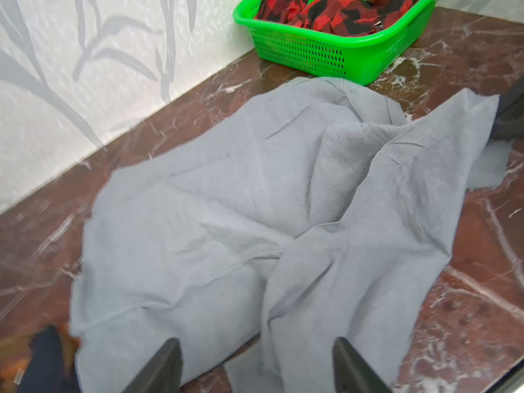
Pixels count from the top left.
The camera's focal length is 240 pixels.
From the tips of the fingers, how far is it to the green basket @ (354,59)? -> around 17.3in
